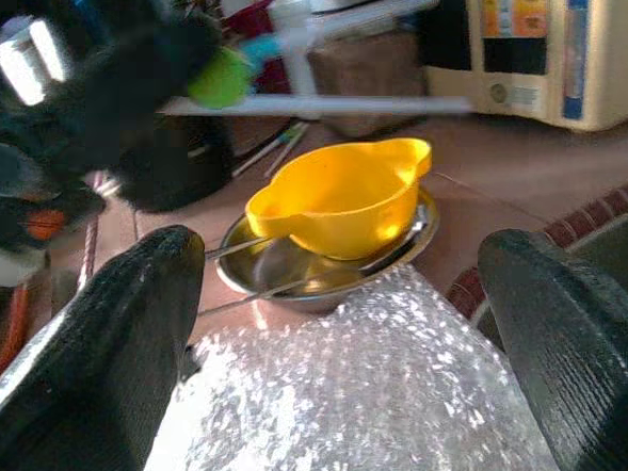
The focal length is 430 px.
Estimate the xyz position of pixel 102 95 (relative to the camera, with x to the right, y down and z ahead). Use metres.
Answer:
(-0.083, -0.055, 0.168)

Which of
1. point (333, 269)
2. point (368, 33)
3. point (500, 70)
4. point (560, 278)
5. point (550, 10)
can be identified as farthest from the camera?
point (368, 33)

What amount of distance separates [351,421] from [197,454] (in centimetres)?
7.1

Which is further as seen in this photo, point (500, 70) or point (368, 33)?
point (368, 33)

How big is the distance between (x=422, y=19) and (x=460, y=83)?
0.085 m

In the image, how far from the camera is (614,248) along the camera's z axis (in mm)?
304

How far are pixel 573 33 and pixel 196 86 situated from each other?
0.303 meters

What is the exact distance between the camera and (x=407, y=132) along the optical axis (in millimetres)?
498

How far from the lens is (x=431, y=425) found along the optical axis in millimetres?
162

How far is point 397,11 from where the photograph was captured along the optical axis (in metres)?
0.453

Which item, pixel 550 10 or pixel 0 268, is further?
pixel 550 10

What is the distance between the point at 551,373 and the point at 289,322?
0.181 meters

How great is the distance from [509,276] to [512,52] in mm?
363

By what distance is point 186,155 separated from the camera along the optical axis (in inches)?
18.19

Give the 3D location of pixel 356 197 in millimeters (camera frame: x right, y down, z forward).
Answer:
(35, -31, 350)

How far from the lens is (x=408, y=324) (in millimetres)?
210

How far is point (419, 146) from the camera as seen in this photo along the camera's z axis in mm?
313

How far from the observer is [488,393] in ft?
0.544

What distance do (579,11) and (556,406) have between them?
1.141 feet

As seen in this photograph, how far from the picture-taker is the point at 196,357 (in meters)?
0.238

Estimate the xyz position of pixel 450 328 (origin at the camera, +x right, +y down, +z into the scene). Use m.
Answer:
(0.064, 0.044, 0.200)

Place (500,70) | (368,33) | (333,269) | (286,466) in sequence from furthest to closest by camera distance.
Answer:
(368,33) → (500,70) → (333,269) → (286,466)

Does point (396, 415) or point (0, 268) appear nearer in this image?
point (396, 415)
